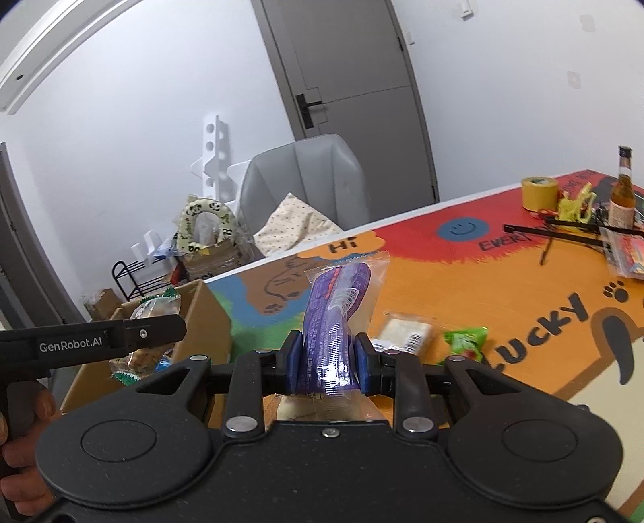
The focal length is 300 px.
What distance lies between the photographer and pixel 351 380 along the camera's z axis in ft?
0.37

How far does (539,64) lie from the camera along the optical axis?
0.64 metres

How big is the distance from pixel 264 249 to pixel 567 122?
1153 millimetres

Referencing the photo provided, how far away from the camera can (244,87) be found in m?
1.65

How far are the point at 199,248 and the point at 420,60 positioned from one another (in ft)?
6.00

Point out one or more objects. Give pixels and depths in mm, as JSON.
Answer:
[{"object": "purple packet", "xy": [336, 318], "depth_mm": 138}]

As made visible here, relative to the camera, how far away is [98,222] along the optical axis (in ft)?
6.22

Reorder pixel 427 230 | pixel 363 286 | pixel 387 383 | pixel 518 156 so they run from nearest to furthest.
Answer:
pixel 387 383
pixel 363 286
pixel 427 230
pixel 518 156

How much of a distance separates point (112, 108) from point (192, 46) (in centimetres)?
73.7

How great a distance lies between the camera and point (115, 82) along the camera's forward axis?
1448 millimetres

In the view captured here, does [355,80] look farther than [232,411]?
Yes

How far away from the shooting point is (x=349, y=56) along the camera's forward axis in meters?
1.61

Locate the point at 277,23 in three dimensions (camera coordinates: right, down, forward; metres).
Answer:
(-0.338, -1.569, 1.458)

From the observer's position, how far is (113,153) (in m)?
1.69

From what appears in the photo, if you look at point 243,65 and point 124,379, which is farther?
point 243,65

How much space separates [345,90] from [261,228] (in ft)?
4.02

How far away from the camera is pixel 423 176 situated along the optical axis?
6.719 feet

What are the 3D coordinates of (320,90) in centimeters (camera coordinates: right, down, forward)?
(-5.4, -113.3, 171.3)
